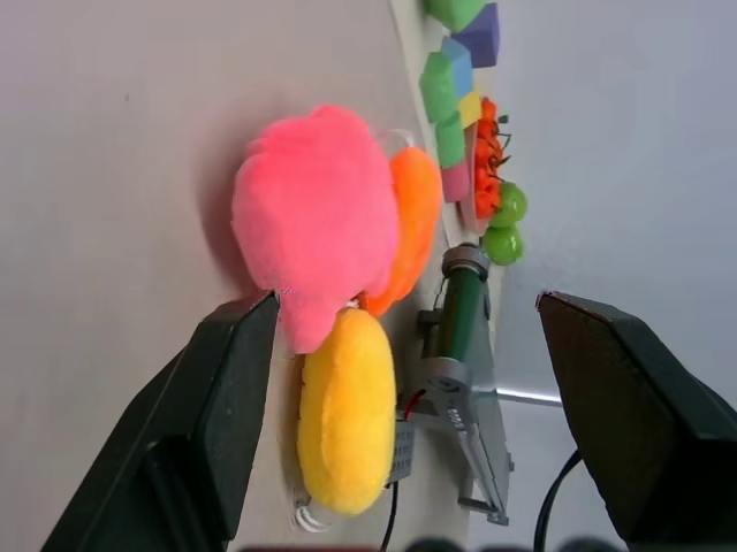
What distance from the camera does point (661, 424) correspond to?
0.206 ft

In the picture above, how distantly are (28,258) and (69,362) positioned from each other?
3.0 centimetres

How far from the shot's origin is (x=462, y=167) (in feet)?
1.554

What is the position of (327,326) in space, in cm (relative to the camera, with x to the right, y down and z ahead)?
(-1.7, 2.1, 19.9)

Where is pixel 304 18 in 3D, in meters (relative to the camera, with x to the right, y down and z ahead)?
(-0.029, -0.121, 0.209)

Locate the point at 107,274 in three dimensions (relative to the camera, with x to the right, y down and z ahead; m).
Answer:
(-0.075, -0.001, 0.130)

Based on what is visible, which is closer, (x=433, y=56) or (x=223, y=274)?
(x=223, y=274)

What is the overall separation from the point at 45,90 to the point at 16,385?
74mm

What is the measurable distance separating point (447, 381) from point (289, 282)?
0.581ft

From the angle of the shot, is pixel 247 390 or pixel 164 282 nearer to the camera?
pixel 247 390

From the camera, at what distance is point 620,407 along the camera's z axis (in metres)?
0.072

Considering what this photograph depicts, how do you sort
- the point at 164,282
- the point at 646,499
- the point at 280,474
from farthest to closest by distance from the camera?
the point at 280,474 → the point at 164,282 → the point at 646,499

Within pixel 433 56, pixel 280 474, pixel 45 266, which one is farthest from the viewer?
pixel 433 56

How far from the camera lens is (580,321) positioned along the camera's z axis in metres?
0.085

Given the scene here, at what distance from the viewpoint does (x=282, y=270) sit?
16.8 cm

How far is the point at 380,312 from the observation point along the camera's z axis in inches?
10.63

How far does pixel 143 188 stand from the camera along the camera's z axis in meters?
0.138

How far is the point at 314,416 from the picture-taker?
21.3cm

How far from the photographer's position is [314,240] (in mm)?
173

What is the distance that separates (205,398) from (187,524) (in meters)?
0.018

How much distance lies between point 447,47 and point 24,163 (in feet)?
1.279

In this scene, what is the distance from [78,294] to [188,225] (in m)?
0.041

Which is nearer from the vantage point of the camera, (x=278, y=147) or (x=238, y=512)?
(x=238, y=512)
